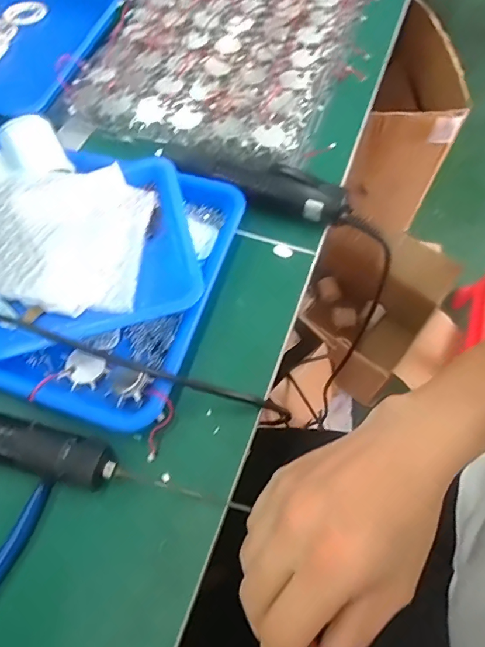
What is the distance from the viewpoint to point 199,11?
555 mm

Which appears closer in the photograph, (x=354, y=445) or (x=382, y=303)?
(x=354, y=445)

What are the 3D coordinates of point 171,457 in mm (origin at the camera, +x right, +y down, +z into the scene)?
(-56, 105, 346)

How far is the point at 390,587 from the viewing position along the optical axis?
0.24m

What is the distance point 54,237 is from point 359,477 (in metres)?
0.31

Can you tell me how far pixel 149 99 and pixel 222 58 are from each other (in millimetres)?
108

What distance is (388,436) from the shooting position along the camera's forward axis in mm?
270

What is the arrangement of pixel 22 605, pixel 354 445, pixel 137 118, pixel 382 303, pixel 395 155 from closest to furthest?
1. pixel 354 445
2. pixel 22 605
3. pixel 137 118
4. pixel 395 155
5. pixel 382 303

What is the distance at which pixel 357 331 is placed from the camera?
120.3cm

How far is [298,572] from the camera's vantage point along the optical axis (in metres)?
0.23

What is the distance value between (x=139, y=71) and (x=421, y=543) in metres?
0.55

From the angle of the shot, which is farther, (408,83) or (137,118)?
(408,83)

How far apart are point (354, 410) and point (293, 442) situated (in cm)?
58.7

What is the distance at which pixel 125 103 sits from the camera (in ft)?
1.58

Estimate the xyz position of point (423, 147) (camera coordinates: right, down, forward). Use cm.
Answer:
(42.7, -41.5, 102.7)

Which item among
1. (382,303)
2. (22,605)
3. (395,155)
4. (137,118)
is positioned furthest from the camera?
(382,303)

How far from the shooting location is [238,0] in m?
0.57

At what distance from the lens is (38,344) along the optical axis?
375 mm

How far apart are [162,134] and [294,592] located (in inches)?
17.19

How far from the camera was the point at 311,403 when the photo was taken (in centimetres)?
77.4

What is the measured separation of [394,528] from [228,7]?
2.053ft

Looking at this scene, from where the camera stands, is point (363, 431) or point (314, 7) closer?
point (363, 431)

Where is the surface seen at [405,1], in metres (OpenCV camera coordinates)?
(0.237, -0.467, 0.622)
